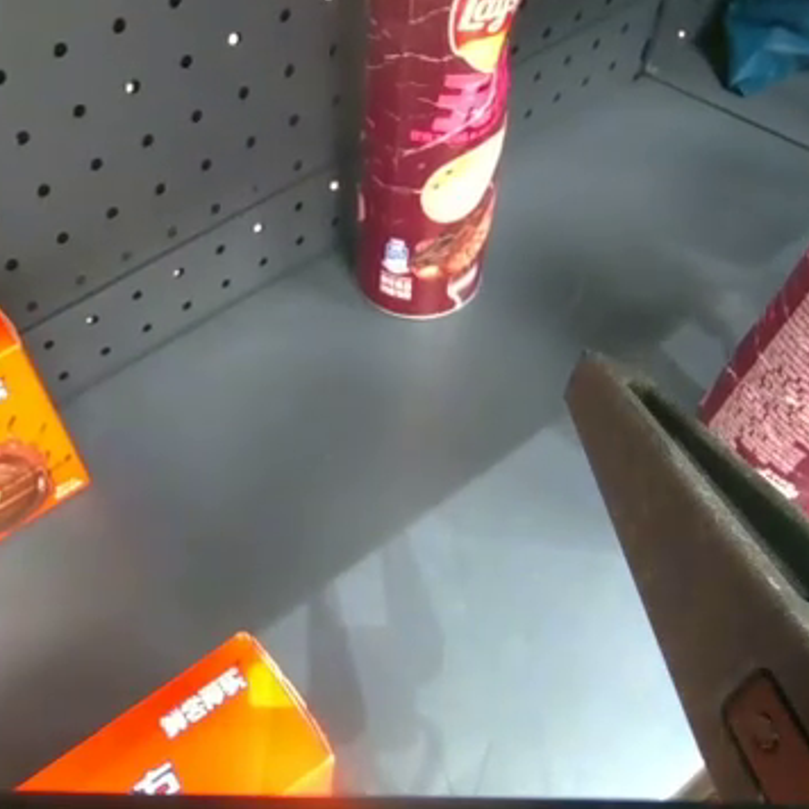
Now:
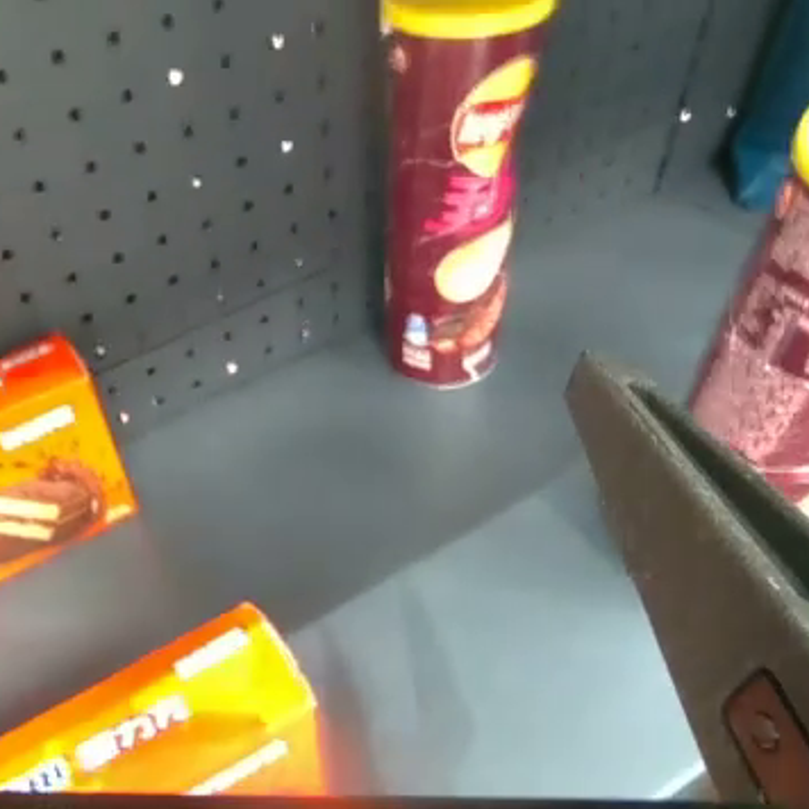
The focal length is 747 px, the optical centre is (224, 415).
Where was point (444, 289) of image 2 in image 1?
[431, 209]
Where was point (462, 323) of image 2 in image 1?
[449, 246]
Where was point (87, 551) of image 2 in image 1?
[34, 534]
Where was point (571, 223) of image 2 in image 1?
[551, 118]
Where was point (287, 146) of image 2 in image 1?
[234, 39]
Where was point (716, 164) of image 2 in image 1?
[703, 43]
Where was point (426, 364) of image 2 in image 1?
[406, 294]
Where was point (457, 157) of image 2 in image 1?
[455, 50]
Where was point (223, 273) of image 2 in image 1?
[170, 200]
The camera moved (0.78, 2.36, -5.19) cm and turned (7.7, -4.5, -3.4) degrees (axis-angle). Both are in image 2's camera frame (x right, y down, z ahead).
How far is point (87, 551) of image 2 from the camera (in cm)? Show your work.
Same point in image 1: (34, 534)
Lens distortion: small
With the camera's turn undone = (34, 534) rotated by (-7.7, 4.5, 3.4) degrees = (81, 627)
Disparity in y = 627 − 551 = 76 px
Pixels from centre = 627 − 415 = 212 px
Depth = (focal length × move down − pixels from centre × move ahead) / disparity = (747 × 2.36 − 212 × (-5.19)) / 76 = (1762.92 − (-1100.28)) / 76 = 2863.2 / 76 = 37.7 cm
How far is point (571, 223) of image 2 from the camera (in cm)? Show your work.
Same point in image 1: (551, 118)
Lens distortion: small
With the camera's turn undone = (551, 118) rotated by (-7.7, 4.5, 3.4) degrees = (622, 241)
Disparity in x = 622 − 571 = 51 px
Pixels from centre = 622 − 224 = 398 px
Depth = (focal length × move right − pixels from centre × move ahead) / disparity = (747 × 0.78 − 398 × (-5.19)) / 51 = (582.66 − (-2065.62)) / 51 = 2648.28 / 51 = 51.9 cm
